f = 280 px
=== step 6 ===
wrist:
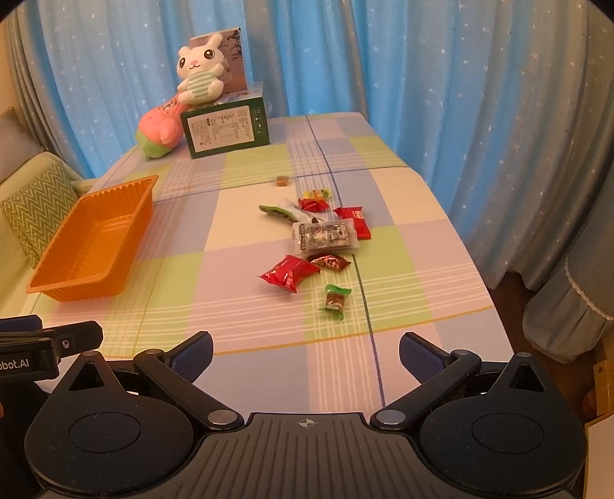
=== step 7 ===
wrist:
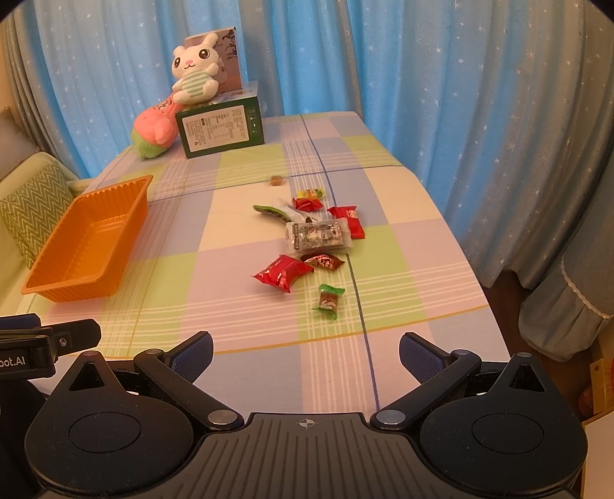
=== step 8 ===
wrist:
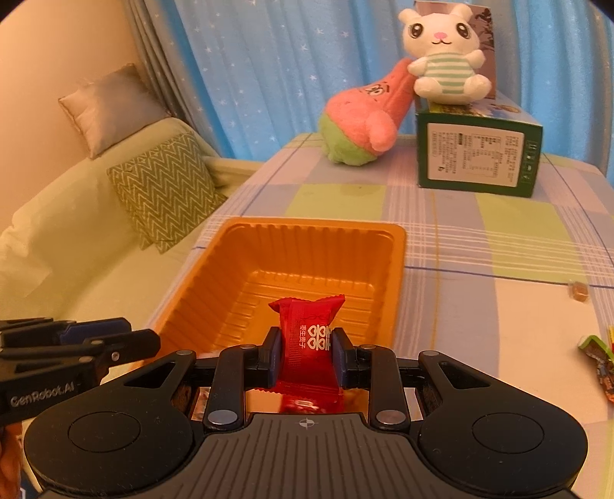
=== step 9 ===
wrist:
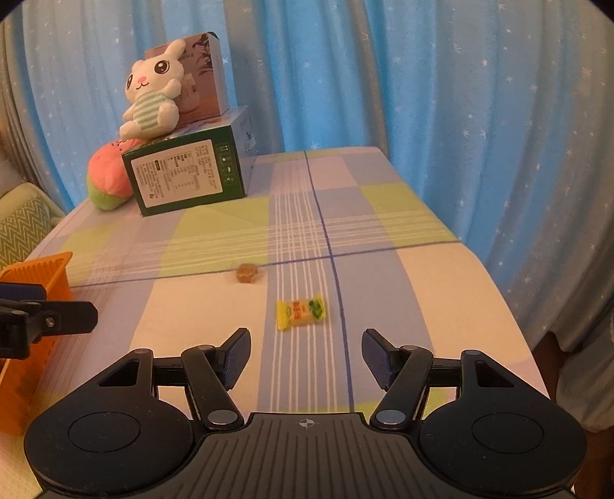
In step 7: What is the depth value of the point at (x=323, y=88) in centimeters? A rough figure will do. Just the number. 85
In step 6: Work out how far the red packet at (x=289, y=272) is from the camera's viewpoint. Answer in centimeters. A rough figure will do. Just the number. 34
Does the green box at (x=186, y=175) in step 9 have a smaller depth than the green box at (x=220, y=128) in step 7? Yes
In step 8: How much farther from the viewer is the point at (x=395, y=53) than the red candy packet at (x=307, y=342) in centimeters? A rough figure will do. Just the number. 46
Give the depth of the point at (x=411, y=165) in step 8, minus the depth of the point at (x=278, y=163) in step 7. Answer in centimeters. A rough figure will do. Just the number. -10
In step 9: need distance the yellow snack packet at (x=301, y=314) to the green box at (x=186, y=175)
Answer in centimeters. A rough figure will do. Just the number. 32
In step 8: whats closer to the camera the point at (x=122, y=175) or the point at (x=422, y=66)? point at (x=422, y=66)
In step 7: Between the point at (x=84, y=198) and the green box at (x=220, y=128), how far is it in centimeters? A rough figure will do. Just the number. 36
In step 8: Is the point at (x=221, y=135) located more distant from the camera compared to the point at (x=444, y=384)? Yes
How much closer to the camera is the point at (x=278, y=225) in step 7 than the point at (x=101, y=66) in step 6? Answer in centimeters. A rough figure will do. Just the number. 33
